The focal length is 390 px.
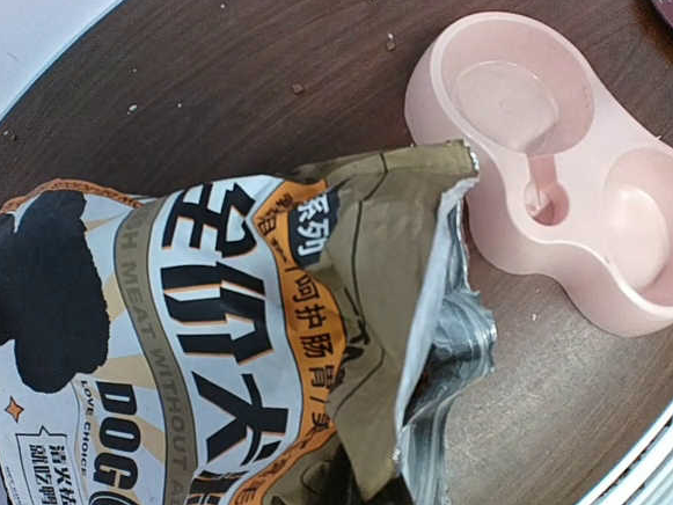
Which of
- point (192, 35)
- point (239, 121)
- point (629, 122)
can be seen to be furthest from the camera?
point (192, 35)

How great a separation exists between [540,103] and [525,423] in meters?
0.257

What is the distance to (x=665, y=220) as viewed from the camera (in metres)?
0.254

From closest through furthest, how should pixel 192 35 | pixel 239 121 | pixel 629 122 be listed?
pixel 629 122 < pixel 239 121 < pixel 192 35

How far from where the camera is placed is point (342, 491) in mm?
65

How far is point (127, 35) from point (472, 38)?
0.359 m

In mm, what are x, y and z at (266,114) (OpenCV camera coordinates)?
(-59, -116, 310)

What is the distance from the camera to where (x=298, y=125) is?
0.306 meters

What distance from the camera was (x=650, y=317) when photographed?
20.7 cm

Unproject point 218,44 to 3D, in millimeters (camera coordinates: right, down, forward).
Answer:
(-116, -200, 330)

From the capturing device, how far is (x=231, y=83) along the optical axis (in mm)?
320

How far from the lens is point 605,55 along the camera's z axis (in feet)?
0.956

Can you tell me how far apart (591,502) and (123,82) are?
586 mm

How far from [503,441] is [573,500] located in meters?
0.094

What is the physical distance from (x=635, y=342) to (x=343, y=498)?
30.6cm

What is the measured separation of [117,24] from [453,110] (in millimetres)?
394

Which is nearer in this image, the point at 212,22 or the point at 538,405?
the point at 538,405

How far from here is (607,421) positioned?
0.241 m

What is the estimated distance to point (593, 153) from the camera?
0.227m

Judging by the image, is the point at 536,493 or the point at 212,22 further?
the point at 212,22

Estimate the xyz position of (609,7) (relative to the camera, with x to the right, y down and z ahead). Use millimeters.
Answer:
(299, -277, 301)

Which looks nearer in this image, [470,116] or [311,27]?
[470,116]

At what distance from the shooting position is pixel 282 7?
331 mm
